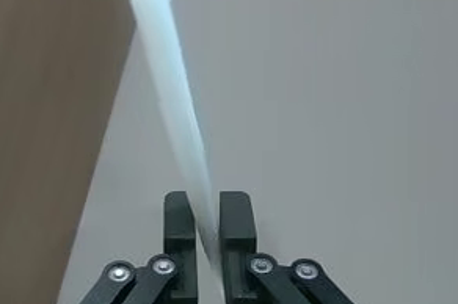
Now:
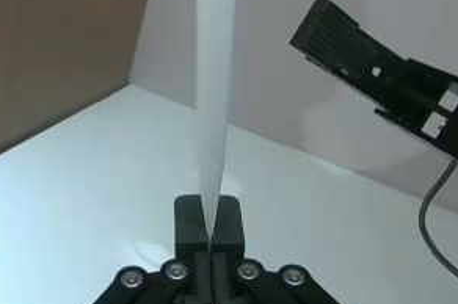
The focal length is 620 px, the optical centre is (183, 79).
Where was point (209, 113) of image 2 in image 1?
moved
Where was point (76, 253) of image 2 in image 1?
out of view
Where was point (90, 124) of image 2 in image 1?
out of view
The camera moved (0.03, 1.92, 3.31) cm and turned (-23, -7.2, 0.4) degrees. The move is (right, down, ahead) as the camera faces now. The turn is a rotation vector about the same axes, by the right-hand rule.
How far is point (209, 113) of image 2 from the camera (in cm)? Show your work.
In image 1: it moved, so can't triangulate
Estimated depth: about 15.8 cm
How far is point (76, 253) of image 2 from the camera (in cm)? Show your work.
In image 1: out of view, so can't triangulate
Estimated depth: about 49.8 cm
